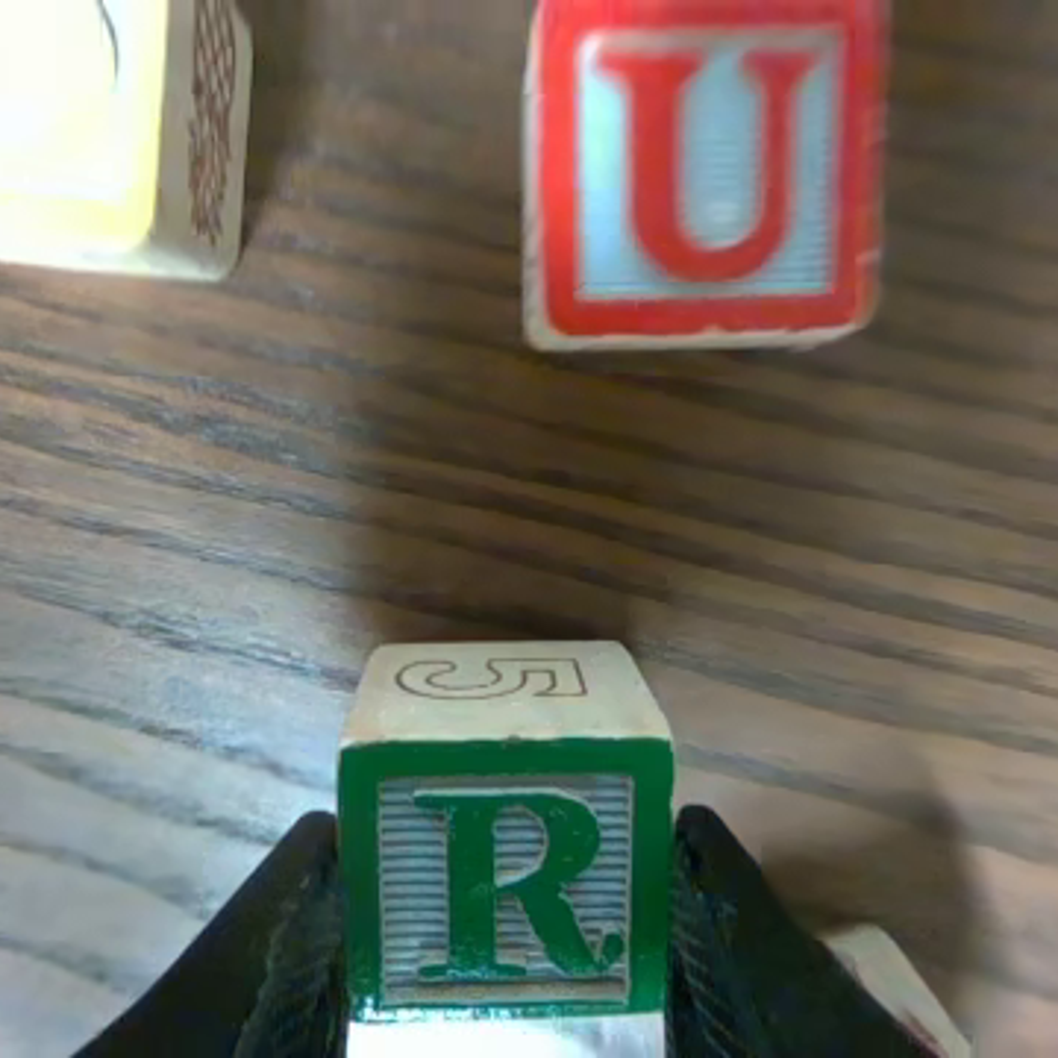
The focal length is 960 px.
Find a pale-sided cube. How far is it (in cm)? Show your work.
Pixel: (509, 753)
Opposite edges: (342, 831), (671, 831)
Span in pixels = 671 - 342 = 329 px
Physical span ≈ 2.9 cm
Depth = focal length · physical span / span in pixels = 960 · 2.9 / 329 = 8.5 cm
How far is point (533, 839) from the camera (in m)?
0.083
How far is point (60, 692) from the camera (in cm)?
12.2
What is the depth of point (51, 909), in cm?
12.7
